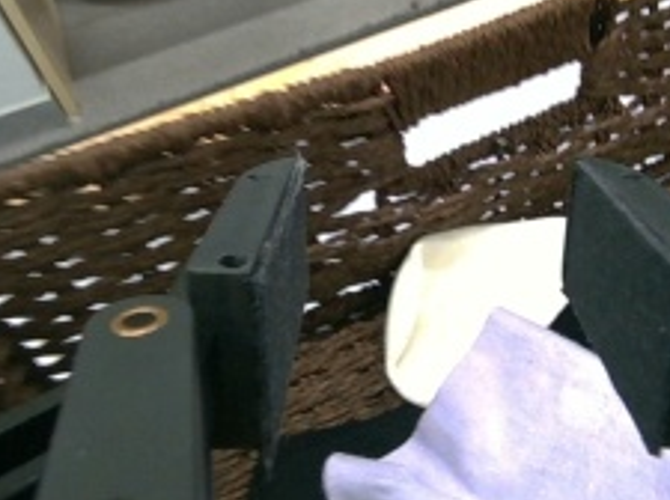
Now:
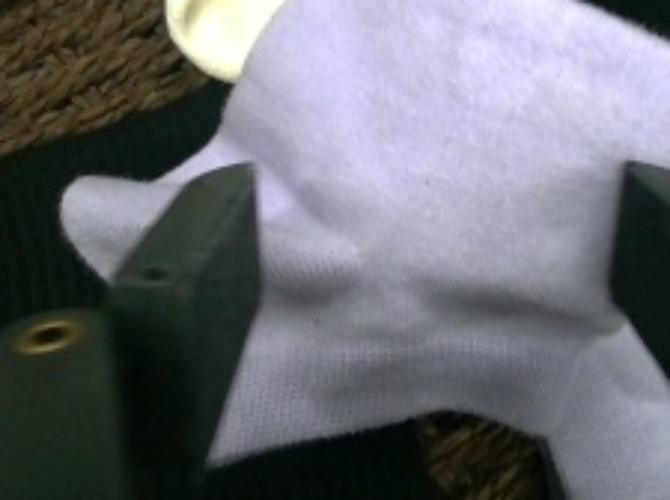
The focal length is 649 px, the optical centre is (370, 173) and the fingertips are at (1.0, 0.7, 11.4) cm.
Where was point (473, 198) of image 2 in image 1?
[570, 483]
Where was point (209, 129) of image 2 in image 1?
[407, 433]
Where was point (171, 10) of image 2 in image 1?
[390, 358]
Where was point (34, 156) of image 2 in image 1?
[290, 440]
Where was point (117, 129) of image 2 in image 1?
[343, 429]
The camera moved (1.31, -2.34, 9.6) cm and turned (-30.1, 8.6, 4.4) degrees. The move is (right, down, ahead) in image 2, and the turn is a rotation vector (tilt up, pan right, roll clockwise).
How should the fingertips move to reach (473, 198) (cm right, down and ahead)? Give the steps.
Same point in image 1: (570, 483)
Lens distortion: small
Corrected for the turn = (570, 483) rotated by (30.1, -8.6, -4.4) degrees = (461, 107)
Disparity in y = 107 - 198 = -91 px
Pixels from centre = 107 - 173 = -66 px
Depth = (focal length · move down - pixels from centre · move ahead) / disparity = (649 · (-2.34) - (-66) · 9.6) / (-91) = (-1518.66 - (-633.6)) / (-91) = -885.06 / (-91) = 9.7 cm
Right of the camera = (x - centre x) · depth / focal length = (473 - 370) · 9.7 / 649 = 1.5 cm
Down from the camera = (y - centre y) · depth / focal length = (198 - 173) · 9.7 / 649 = 0.4 cm
Offset = (right, down, depth) - fingertips = (1.5, 0.4, 9.7) - (1.0, 0.7, 11.4) = (0.5, -0.3, -1.7) cm
Between the fingers? yes
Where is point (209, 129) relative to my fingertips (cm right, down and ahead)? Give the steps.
Same point in image 1: (407, 433)
Lens distortion: small
Corrected for the turn = (407, 433) rotated by (30.1, -8.6, -4.4) degrees = (314, 79)
Disparity in x = 314 - 209 = 105 px
Pixels from centre = 314 - 370 = -56 px
Depth = (focal length · move right - pixels from centre · move ahead) / disparity = (649 · 1.31 - (-56) · 9.6) / 105 = (850.19 - (-537.6)) / 105 = 1387.79 / 105 = 13.2 cm
Right of the camera = (x - centre x) · depth / focal length = (209 - 370) · 13.2 / 649 = -3.3 cm
Down from the camera = (y - centre y) · depth / focal length = (129 - 173) · 13.2 / 649 = -0.9 cm
Offset = (right, down, depth) - fingertips = (-3.3, -0.9, 13.2) - (1.0, 0.7, 11.4) = (-4.3, -1.6, 1.8) cm
Between the fingers? no
